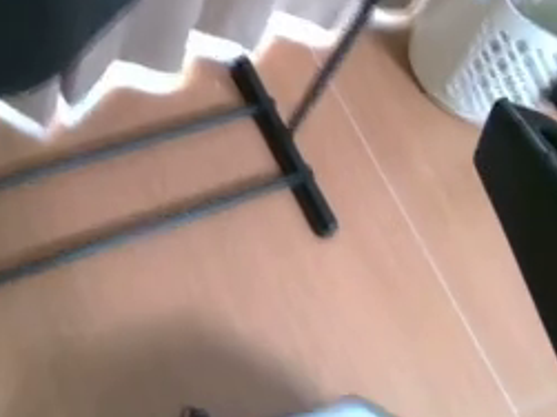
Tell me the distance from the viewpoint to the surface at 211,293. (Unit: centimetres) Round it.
about 124 cm
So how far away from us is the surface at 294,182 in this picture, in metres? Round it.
about 1.36 m
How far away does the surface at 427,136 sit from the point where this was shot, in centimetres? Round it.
about 152 cm
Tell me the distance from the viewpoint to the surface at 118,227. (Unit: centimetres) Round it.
about 123 cm
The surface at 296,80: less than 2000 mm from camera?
yes
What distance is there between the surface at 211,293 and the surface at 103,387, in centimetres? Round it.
about 24 cm
